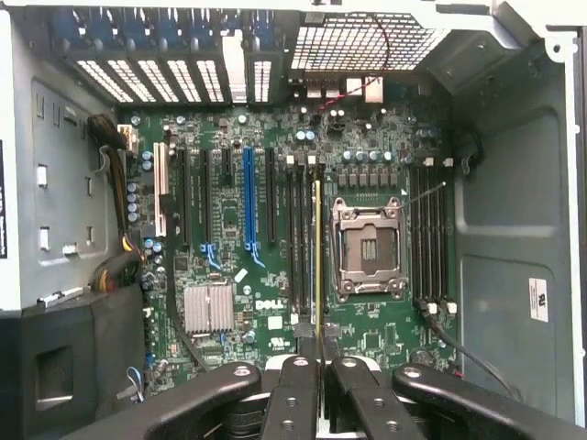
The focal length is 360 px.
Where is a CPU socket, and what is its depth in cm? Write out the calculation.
Position in the image: (368, 234)
Opposite edges: (367, 207), (370, 292)
Span in pixels = √((370 − 367)² + (292 − 207)²) = 85 px
Actual span ≈ 8.4 cm
Depth = focal length × actual span / span in pixels = 360 × 8.4 / 85 = 35.6 cm
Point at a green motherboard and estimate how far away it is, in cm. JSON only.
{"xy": [241, 169], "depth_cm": 34.9}
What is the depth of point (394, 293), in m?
0.362
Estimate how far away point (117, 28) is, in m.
0.222
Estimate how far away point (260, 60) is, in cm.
25.4
